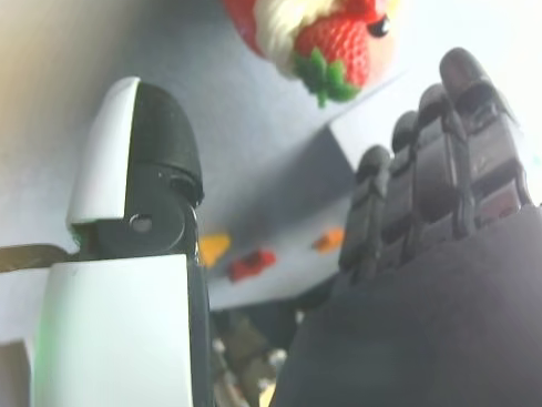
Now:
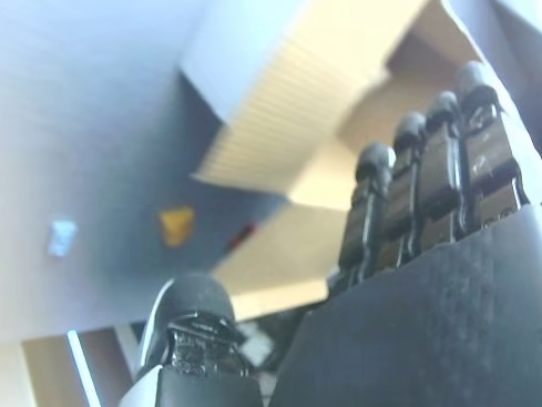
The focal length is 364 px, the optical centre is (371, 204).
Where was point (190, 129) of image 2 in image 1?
[287, 172]
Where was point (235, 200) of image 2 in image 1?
[267, 230]
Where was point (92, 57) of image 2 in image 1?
[267, 101]
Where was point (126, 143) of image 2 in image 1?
[226, 177]
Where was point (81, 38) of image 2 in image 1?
[272, 83]
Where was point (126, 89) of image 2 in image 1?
[269, 133]
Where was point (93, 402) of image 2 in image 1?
out of view
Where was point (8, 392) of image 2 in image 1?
out of view
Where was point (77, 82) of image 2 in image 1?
[233, 120]
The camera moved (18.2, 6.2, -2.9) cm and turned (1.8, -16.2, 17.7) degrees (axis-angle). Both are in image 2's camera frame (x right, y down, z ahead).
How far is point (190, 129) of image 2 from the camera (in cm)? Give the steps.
Same point in image 1: (287, 172)
Lens distortion: small
Corrected for the turn = (287, 172) rotated by (-1.8, 16.2, -17.7) degrees = (386, 195)
Shift in x = 386 - 190 = 196 px
Pixels from centre = 386 - 371 = 15 px
Depth = (focal length * move right - pixels from centre * move ahead) / shift = (364 * 18.2 - 15 * (-2.9)) / 196 = (6624.8 - (-43.5)) / 196 = 6668.3 / 196 = 34.0 cm
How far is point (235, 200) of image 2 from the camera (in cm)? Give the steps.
Same point in image 1: (267, 230)
Lens distortion: small
Corrected for the turn = (267, 230) rotated by (-1.8, 16.2, -17.7) degrees = (385, 254)
Shift in x = 385 - 235 = 150 px
Pixels from centre = 385 - 371 = 14 px
Depth = (focal length * move right - pixels from centre * move ahead) / shift = (364 * 18.2 - 14 * (-2.9)) / 150 = (6624.8 - (-40.6)) / 150 = 6665.4 / 150 = 44.4 cm
